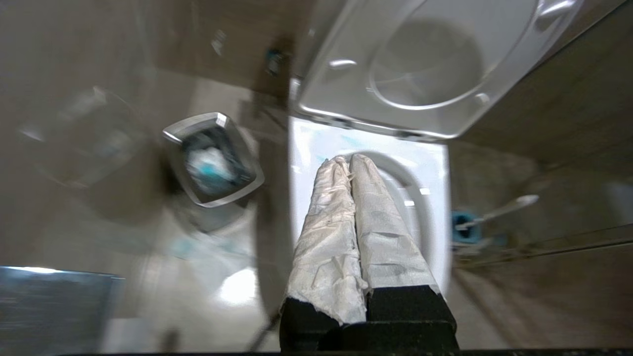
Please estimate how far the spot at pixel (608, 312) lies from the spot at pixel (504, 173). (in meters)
0.689 meters
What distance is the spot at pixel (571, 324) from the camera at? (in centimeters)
120.8 centimeters
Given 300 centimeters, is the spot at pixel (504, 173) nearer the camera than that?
yes
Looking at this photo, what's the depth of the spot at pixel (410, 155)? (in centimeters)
79.3 centimeters
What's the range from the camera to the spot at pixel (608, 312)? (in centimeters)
127.6 centimeters
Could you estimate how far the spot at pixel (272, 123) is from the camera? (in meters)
1.209 meters
